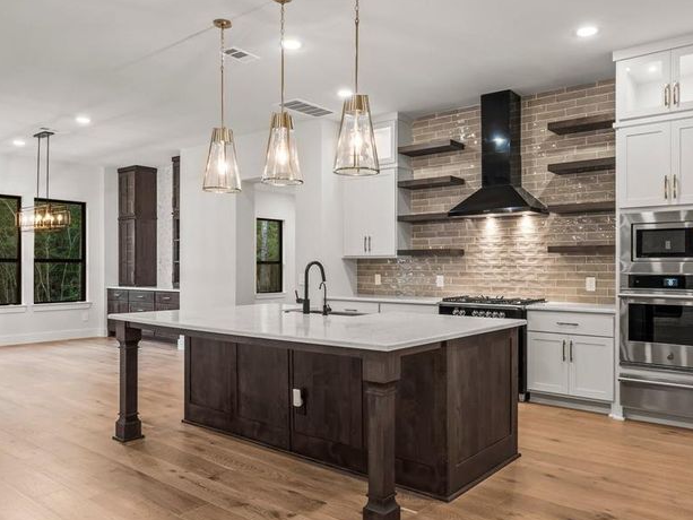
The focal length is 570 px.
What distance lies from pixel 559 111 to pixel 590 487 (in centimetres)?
352

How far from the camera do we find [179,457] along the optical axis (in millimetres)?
3579

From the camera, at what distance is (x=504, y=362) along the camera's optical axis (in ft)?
10.9

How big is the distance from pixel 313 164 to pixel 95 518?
4436 mm

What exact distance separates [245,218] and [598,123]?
4437 millimetres

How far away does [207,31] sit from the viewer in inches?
161

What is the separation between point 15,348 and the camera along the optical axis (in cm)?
843

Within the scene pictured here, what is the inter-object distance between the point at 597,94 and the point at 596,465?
10.7 ft

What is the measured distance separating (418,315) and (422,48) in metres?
2.07

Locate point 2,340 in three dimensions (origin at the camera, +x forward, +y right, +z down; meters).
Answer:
(8.64, -5.03, 1.19)

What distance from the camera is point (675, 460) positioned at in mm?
3375

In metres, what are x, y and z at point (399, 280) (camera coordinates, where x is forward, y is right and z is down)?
(6.39, 0.61, 0.24)

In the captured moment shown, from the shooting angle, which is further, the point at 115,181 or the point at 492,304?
the point at 115,181

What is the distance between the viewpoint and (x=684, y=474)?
3.14 metres

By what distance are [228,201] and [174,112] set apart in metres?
1.50

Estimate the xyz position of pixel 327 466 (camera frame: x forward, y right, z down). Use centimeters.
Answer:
(334, -11, 121)

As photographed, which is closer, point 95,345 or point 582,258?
point 582,258

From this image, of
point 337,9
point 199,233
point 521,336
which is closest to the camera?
point 337,9

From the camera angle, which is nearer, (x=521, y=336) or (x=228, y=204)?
(x=521, y=336)

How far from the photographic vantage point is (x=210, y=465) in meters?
3.43

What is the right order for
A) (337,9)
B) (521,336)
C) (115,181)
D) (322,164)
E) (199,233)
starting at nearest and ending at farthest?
(337,9) → (521,336) → (322,164) → (199,233) → (115,181)

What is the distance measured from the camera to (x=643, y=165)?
420cm

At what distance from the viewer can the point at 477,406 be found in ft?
10.1
